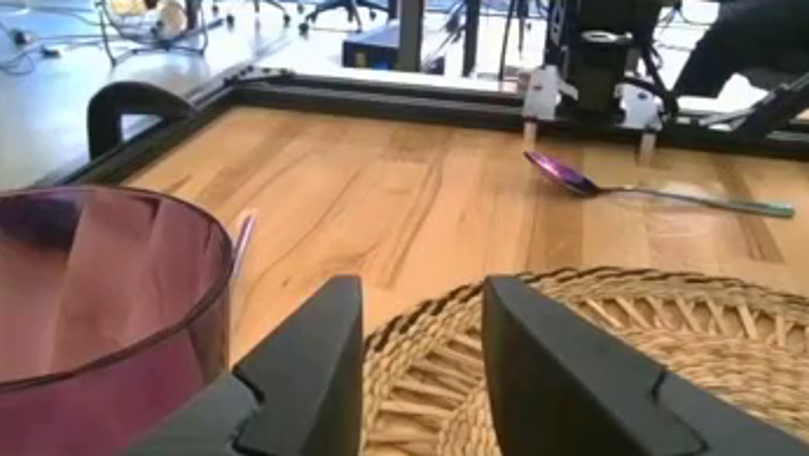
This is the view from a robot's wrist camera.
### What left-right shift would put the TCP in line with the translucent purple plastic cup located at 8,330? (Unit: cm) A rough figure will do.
10 cm left.

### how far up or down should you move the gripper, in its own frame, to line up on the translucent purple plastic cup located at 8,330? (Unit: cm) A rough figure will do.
5 cm down.

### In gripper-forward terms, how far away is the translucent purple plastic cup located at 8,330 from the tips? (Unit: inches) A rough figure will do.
3 in.

